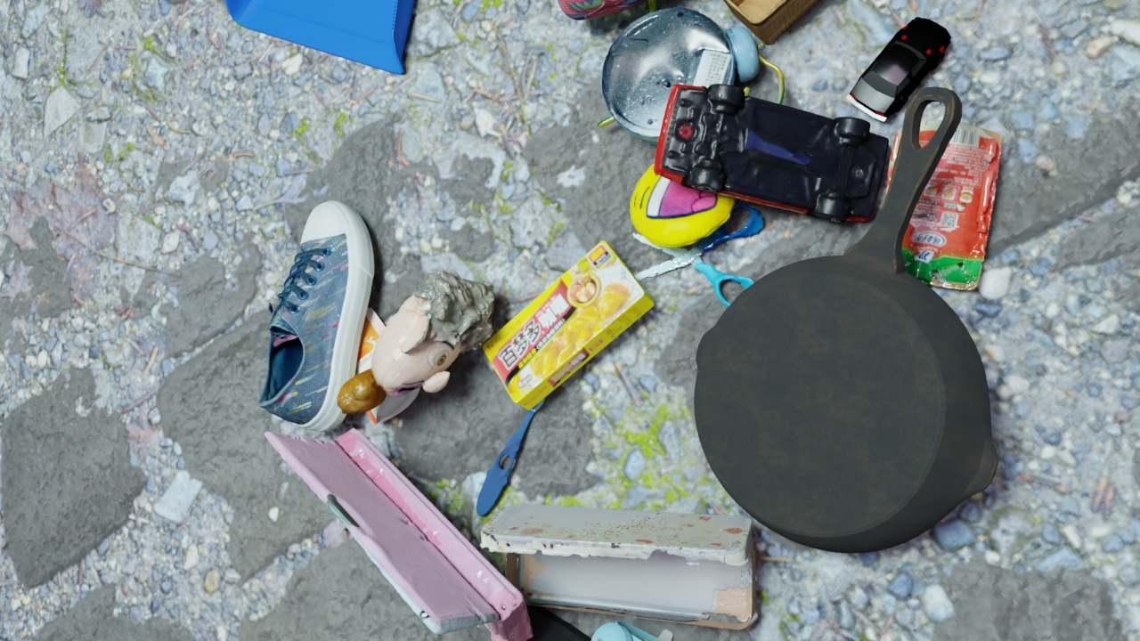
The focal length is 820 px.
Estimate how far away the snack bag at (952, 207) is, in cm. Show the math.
Endpoints: (973, 125), (935, 286)
Physical size: about 13.2 cm
Apparent size = sqrt((973 - 935)^2 + (286 - 125)^2) = 165 px
Depth = focal length * physical size / apparent size = 820 * 13.2 / 165 = 65.6 cm
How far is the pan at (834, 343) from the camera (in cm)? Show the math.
Endpoints: (913, 94), (954, 508)
Physical size: about 30.8 cm
Apparent size = sqrt((954 - 913)^2 + (508 - 94)^2) = 416 px
Depth = focal length * physical size / apparent size = 820 * 30.8 / 416 = 60.7 cm
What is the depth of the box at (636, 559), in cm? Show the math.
Endpoints: (481, 546), (755, 564)
Physical size: about 22.7 cm
Apparent size = sqrt((755 - 481)^2 + (564 - 546)^2) = 275 px
Depth = focal length * physical size / apparent size = 820 * 22.7 / 275 = 67.7 cm
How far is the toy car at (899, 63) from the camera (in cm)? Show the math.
Endpoints: (938, 23), (864, 111)
Physical size: about 9.4 cm
Apparent size = sqrt((938 - 864)^2 + (111 - 23)^2) = 115 px
Depth = focal length * physical size / apparent size = 820 * 9.4 / 115 = 67.0 cm
